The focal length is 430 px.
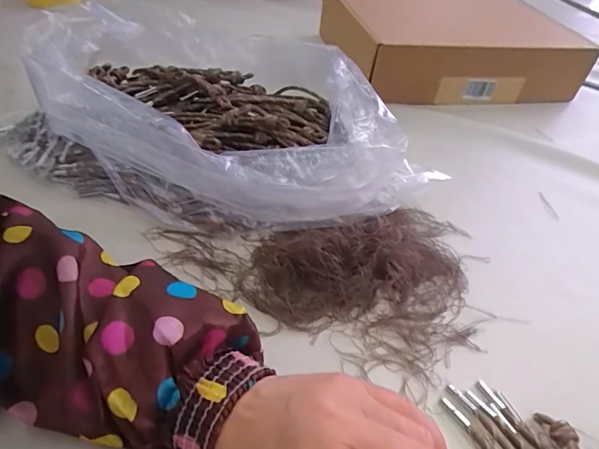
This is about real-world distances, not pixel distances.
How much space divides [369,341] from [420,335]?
43 mm

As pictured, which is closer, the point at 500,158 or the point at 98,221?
the point at 98,221

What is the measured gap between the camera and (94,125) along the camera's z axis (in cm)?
37.7

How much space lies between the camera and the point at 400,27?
88.8cm

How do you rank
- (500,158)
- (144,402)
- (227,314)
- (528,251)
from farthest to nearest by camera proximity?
(500,158)
(528,251)
(227,314)
(144,402)

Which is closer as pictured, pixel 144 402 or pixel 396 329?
pixel 144 402

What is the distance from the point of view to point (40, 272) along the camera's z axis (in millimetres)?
263

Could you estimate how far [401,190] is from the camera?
0.454 m

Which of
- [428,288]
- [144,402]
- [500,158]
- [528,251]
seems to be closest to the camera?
[144,402]

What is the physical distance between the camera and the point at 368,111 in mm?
435

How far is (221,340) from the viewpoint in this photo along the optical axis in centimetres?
23.8

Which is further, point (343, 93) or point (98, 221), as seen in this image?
point (343, 93)

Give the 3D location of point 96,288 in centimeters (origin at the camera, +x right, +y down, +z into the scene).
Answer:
(-12.7, 4.0, 27.0)

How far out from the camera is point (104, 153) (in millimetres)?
387

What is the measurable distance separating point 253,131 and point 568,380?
0.376 metres

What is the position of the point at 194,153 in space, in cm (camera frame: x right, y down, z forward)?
(-8.4, -5.7, 34.9)

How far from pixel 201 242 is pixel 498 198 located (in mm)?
341

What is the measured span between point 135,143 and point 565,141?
1.843 ft

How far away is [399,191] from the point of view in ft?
1.486

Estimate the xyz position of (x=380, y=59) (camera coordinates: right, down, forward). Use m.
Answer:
(0.106, -0.216, 0.572)

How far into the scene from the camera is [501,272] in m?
0.423

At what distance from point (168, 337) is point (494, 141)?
1.663 feet

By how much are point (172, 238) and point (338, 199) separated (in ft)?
0.519
